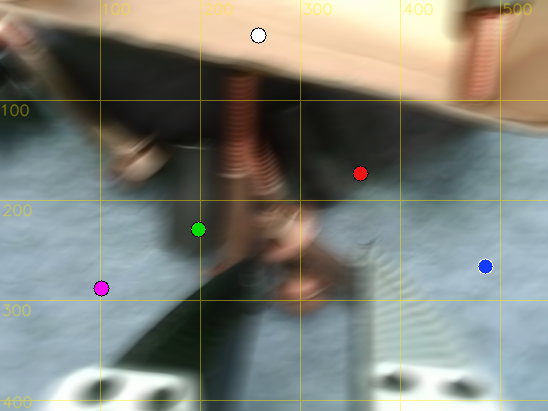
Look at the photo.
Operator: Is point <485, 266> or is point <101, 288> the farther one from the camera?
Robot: Point <485, 266>.
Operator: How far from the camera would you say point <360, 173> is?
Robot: 154 millimetres.
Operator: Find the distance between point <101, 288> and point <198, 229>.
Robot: 46 millimetres.
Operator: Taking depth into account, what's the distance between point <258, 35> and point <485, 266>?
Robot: 139 millimetres.
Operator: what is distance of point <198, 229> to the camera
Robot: 133 millimetres.
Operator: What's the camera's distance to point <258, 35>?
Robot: 134 millimetres.
